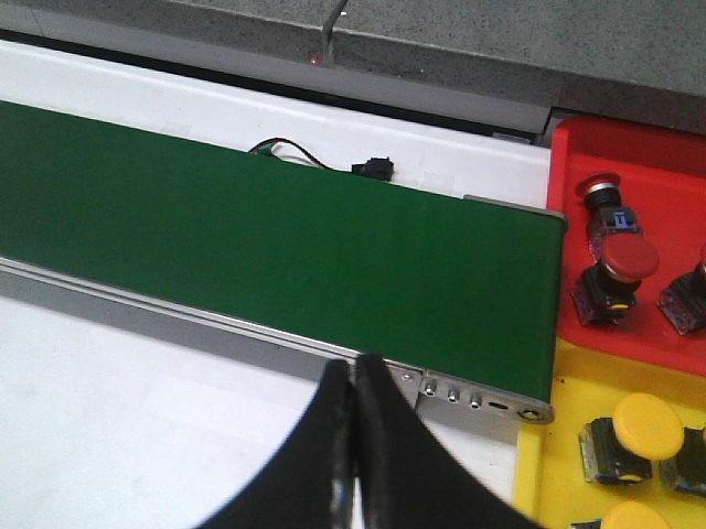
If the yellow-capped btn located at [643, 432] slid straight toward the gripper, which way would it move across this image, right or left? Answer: Left.
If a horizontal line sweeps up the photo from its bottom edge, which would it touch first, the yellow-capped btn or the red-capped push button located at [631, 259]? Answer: The yellow-capped btn.
